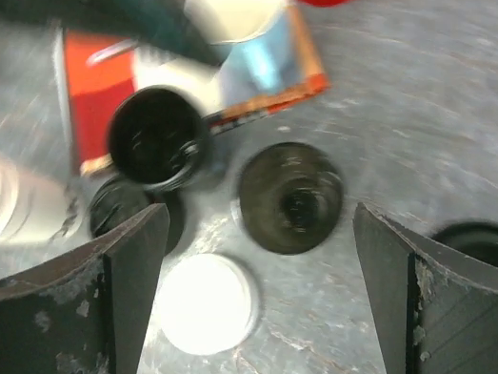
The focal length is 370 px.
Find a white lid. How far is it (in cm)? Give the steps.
Location: (209, 297)
Endpoints: (208, 254), (208, 354)
Size in pixels = 354 - 254 = 100 px
Real size: about 9.2 cm
Distance = focal length * real size / size in pixels = 370 * 9.2 / 100 = 34.0 cm
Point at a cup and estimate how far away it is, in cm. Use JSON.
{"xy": [239, 1], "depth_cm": 35.5}
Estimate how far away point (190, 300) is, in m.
0.358
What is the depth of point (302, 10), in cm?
43.7
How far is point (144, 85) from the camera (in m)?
0.453
